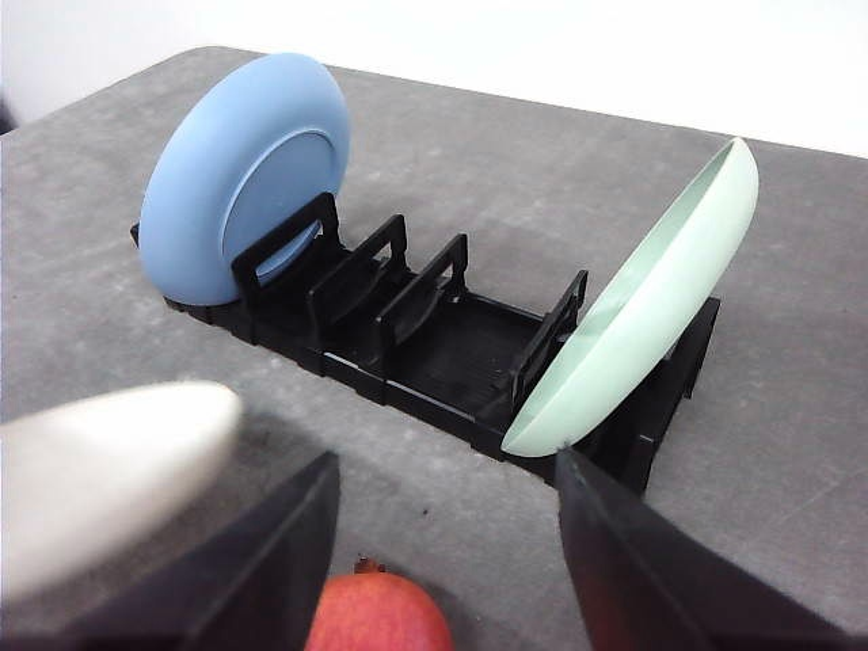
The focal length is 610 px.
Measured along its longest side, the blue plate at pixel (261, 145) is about 18.4 cm.
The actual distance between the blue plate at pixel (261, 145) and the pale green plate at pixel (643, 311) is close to 26.6 cm.
